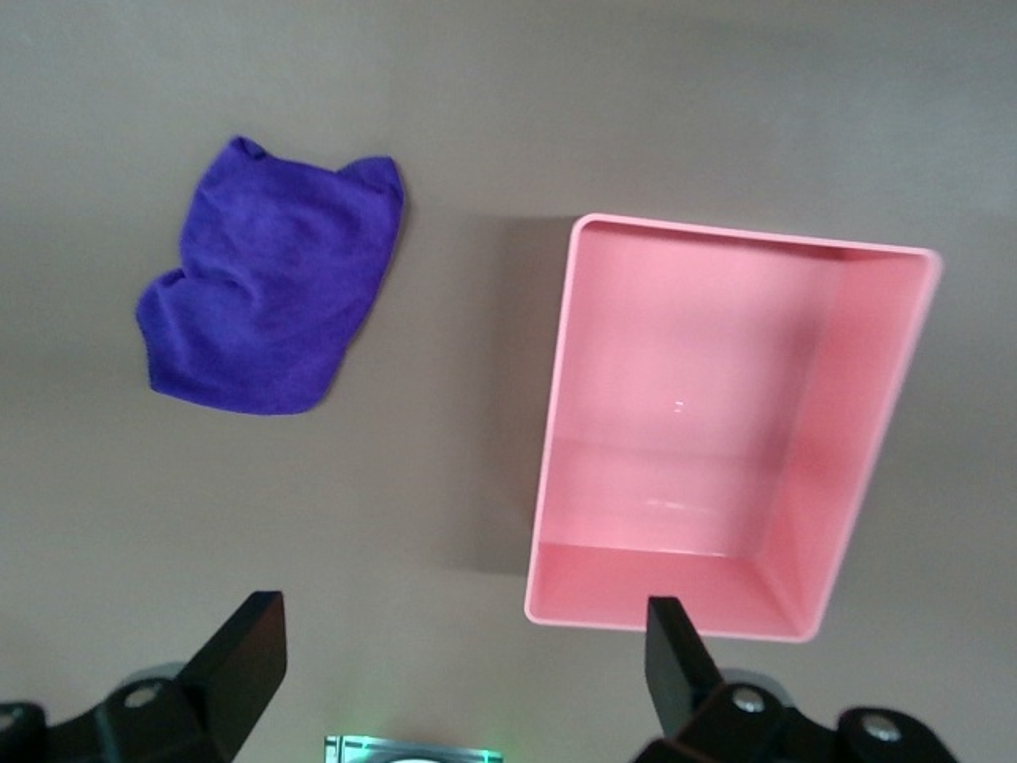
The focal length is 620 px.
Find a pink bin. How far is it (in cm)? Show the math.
Location: (733, 361)
Edge pixels: (708, 633), (757, 233)
Size in the image = √((757 − 708)² + (633 − 233)²) = 403 px
Physical size ≈ 33.1 cm
Distance = focal length × physical size ÷ size in the image = 620 × 33.1 ÷ 403 = 50.9 cm
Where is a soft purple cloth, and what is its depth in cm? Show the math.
Location: (248, 326)
Edge pixels: (183, 228), (362, 320)
Size in the image = √((362 − 183)² + (320 − 228)²) = 201 px
Physical size ≈ 15.4 cm
Distance = focal length × physical size ÷ size in the image = 620 × 15.4 ÷ 201 = 47.5 cm
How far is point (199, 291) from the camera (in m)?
0.49
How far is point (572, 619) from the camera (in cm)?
50.3
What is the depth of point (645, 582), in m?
0.55
